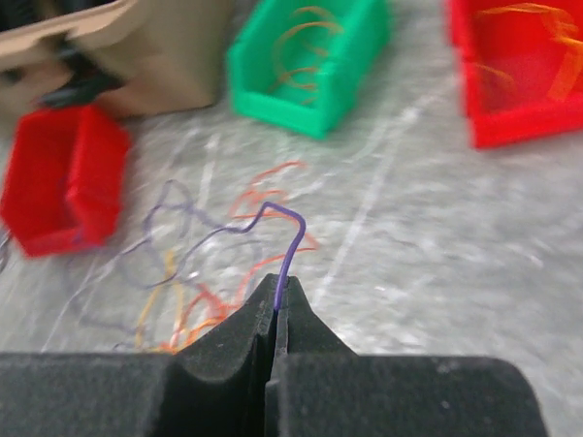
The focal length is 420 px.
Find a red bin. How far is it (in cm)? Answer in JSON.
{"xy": [56, 184], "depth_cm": 56.5}
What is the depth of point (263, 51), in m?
0.463
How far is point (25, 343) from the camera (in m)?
0.512
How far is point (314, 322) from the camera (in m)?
0.098
